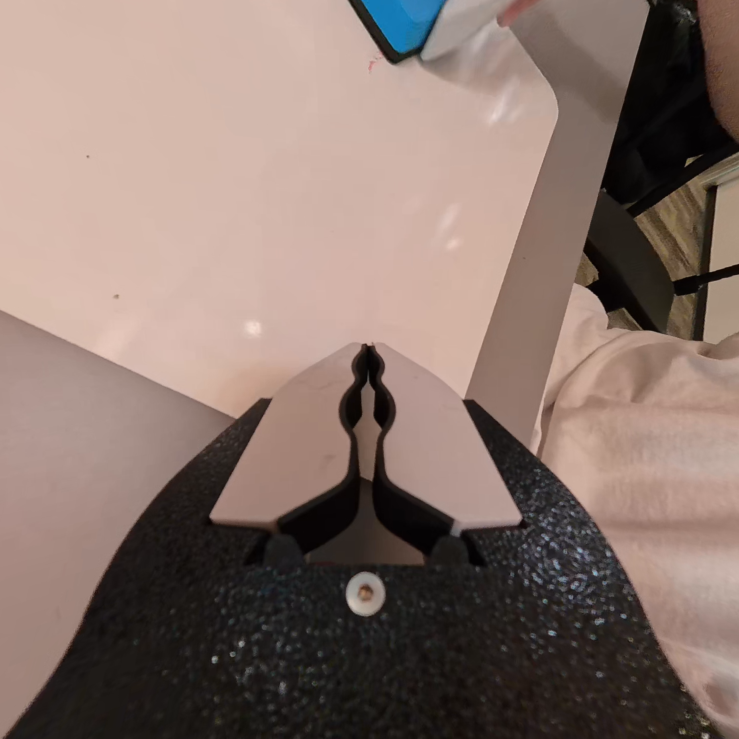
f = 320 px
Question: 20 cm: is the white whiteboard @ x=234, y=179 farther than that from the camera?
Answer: no

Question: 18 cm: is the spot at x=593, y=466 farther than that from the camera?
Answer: yes

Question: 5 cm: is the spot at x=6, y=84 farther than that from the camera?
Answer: yes

